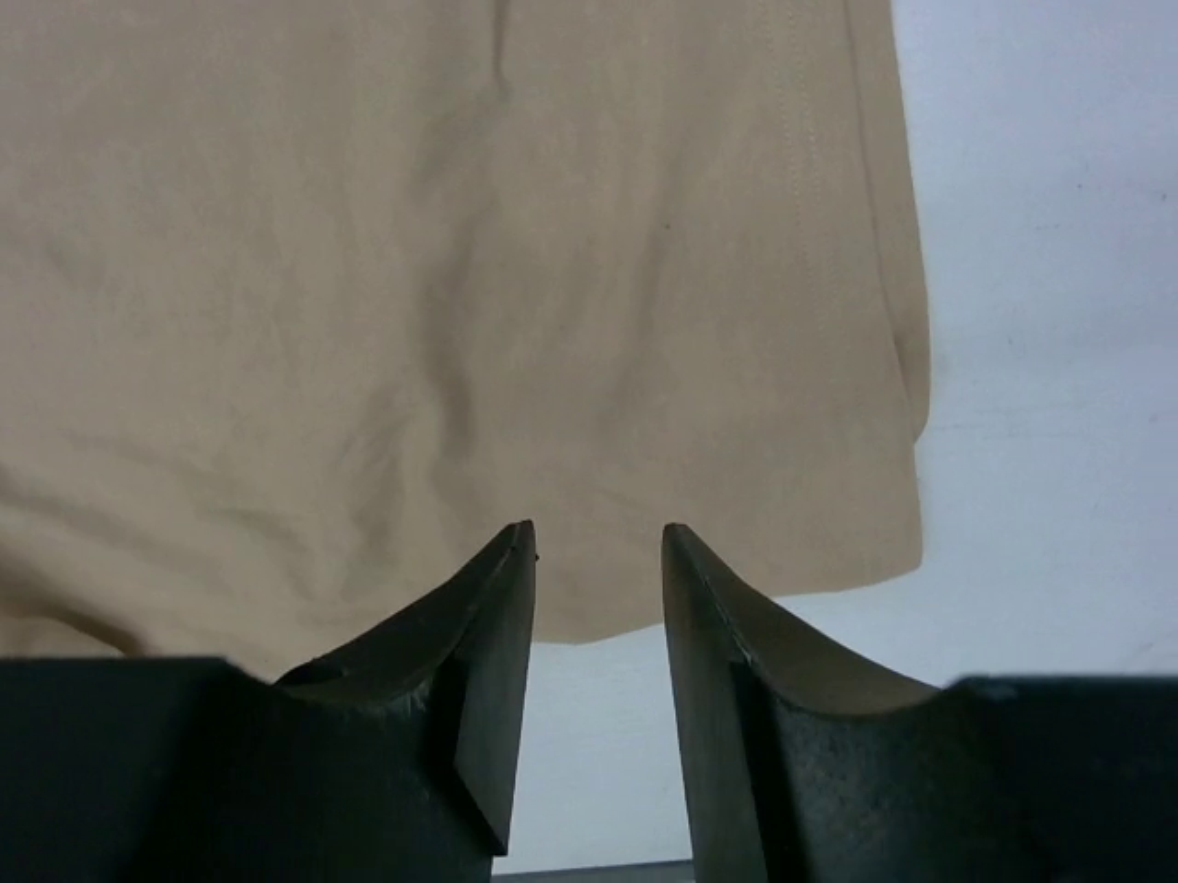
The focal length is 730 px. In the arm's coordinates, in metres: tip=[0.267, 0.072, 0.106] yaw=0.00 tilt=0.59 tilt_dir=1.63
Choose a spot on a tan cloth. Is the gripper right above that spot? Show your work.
Tan cloth: at (378, 280)
Where the gripper would land: (610, 426)
Error right in the image ≈ -0.073 m
Error up in the image ≈ 0.048 m
Image right, in the arm's axes = (cos(yaw), sin(yaw)) = (cos(0.00), sin(0.00)) = (1.000, 0.000)
Image up, in the arm's axes = (-sin(yaw), cos(yaw)) = (0.000, 1.000)
Move = error right × image right + error up × image up = -0.073 × (1.000, 0.000) + 0.048 × (0.000, 1.000) = (-0.073, 0.048) m
New position = tip + move = (0.267, 0.072) + (-0.073, 0.048) = (0.194, 0.120) m
Distance to move = √((-0.073)² + 0.048²) = 0.087 m
Lined up (within 0.02 m)? 0.087 ≥ 0.02, so no
